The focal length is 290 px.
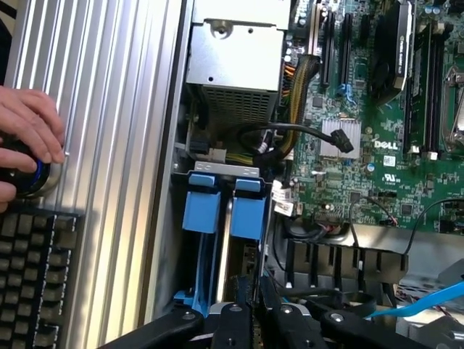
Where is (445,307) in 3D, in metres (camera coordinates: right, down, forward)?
(0.187, 0.113, 0.246)

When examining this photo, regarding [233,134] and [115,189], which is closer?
[233,134]

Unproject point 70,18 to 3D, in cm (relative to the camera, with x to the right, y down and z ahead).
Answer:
(-22.2, -21.8, 38.7)

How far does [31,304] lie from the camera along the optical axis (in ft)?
1.040

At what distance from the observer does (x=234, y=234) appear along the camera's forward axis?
0.192 meters

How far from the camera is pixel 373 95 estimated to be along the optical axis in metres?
0.310

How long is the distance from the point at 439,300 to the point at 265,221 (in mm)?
137

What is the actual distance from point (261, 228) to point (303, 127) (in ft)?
0.345

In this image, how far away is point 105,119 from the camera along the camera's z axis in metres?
0.372

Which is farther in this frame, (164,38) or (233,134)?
(164,38)

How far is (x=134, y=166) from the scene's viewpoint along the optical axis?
0.365 metres

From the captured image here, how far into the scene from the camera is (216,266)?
0.676 feet

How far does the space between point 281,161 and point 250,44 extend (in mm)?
122

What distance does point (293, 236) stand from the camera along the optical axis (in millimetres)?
313

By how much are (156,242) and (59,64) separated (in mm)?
334

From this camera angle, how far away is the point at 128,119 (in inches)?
14.60

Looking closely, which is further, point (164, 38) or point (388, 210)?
point (164, 38)

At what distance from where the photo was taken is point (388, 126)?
333mm

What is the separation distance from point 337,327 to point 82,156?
0.367 metres

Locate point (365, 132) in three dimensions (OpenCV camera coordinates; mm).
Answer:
(158, -54, 334)

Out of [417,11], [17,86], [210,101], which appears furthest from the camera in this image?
[17,86]

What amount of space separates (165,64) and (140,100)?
0.191 ft

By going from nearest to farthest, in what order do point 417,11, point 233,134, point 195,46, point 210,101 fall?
point 195,46 < point 210,101 < point 233,134 < point 417,11
